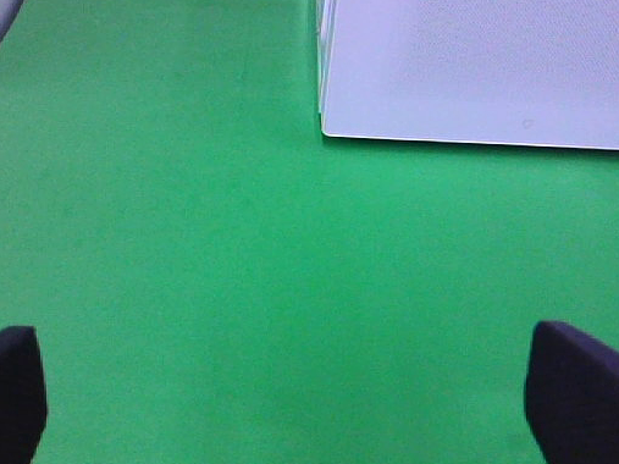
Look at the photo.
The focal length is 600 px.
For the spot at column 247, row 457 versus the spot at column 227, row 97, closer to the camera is the spot at column 247, row 457.
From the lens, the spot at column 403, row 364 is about three hundred ninety-seven millimetres away.
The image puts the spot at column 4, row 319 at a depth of four hundred five millimetres.
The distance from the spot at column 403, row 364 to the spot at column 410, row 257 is eighty-eight millimetres.
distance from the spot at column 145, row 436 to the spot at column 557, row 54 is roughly three hundred ninety-two millimetres
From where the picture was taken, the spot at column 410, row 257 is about four hundred fifty-two millimetres away.
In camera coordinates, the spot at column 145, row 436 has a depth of three hundred sixty millimetres.
